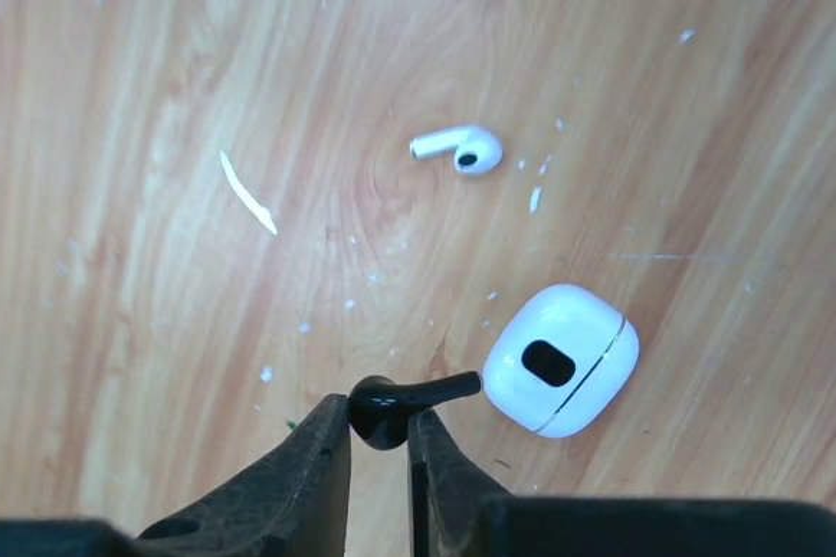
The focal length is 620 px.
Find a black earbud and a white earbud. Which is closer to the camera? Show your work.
Black earbud: at (382, 403), depth ≈ 14.0 cm
White earbud: at (466, 140), depth ≈ 20.8 cm
Compare the depths: 14.0 < 20.8
Closer: black earbud
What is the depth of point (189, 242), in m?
0.242
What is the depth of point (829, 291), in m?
0.219
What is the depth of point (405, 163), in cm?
22.4
